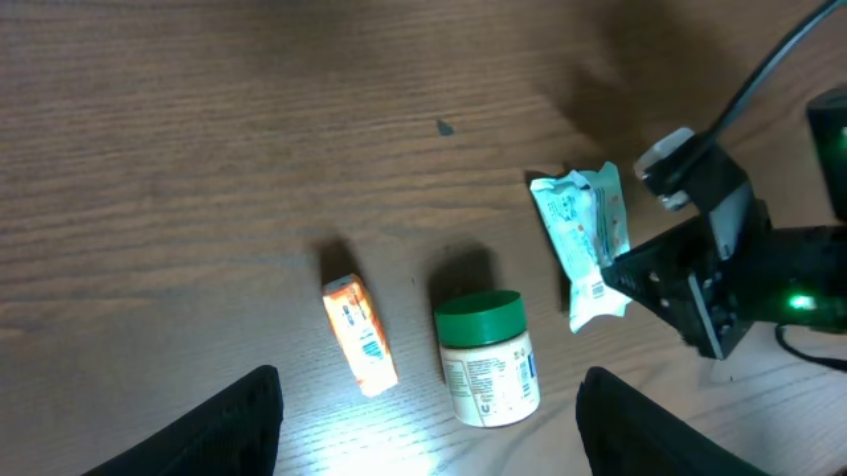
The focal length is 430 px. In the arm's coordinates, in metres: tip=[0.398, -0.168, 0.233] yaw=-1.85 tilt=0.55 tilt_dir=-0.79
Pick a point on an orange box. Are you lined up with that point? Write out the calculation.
Orange box: pixel (351, 311)
Going straight down, the gripper lands at: (340, 295)
Offset right in the picture ~ 0.007 m
Offset up in the picture ~ -0.010 m
Picture right, in the arm's axes = (cos(yaw), sin(yaw)) = (cos(-1.85), sin(-1.85)) = (-0.276, -0.961)
Picture up, in the arm's axes = (-sin(yaw), cos(yaw)) = (0.961, -0.276)
Move = offset right * picture right + offset up * picture up = 0.007 * (-0.276, -0.961) + (-0.010) * (0.961, -0.276) = (-0.012, -0.004) m
New position = tip + move = (0.398, -0.168) + (-0.012, -0.004) = (0.386, -0.172) m
Distance to move = sqrt((-0.012)**2 + (-0.004)**2) = 0.013 m
Lined up (within 0.02 m)? 0.013 < 0.02, so yes
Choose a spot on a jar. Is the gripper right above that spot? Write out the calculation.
Jar: pixel (481, 319)
Going straight down, the gripper lands at: (340, 295)
Offset right in the picture ~ 0.092 m
Offset up in the picture ~ -0.017 m
Picture right, in the arm's axes = (cos(yaw), sin(yaw)) = (cos(-1.85), sin(-1.85)) = (-0.276, -0.961)
Picture up, in the arm's axes = (-sin(yaw), cos(yaw)) = (0.961, -0.276)
Move = offset right * picture right + offset up * picture up = 0.092 * (-0.276, -0.961) + (-0.017) * (0.961, -0.276) = (-0.042, -0.084) m
New position = tip + move = (0.398, -0.168) + (-0.042, -0.084) = (0.356, -0.252) m
Distance to move = sqrt((-0.042)**2 + (-0.084)**2) = 0.094 m
Lined up (within 0.02 m)? 0.094 >= 0.02, so no
